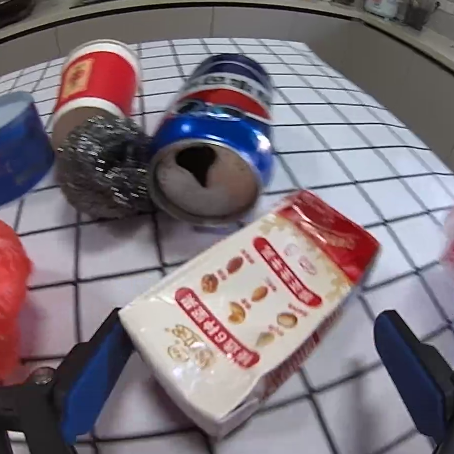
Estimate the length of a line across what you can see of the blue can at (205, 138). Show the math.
Real size ≈ 5.0 cm
Opposite edges: (154, 136), (270, 142)
Apparent size = √((270 - 154)² + (142 - 136)²) = 116 px
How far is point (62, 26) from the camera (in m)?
0.97
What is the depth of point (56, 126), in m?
0.15
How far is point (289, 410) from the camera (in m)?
0.11
